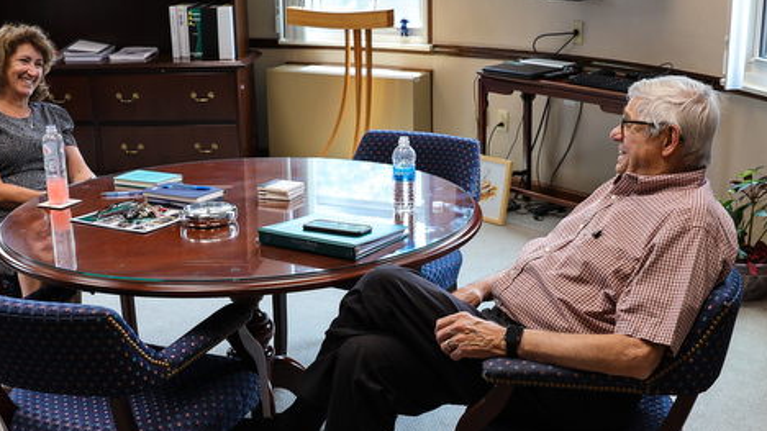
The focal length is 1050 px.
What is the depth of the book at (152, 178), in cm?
317.4
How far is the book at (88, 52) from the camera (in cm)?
585.7
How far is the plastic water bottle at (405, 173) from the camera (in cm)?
302.5
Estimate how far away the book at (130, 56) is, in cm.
580.9
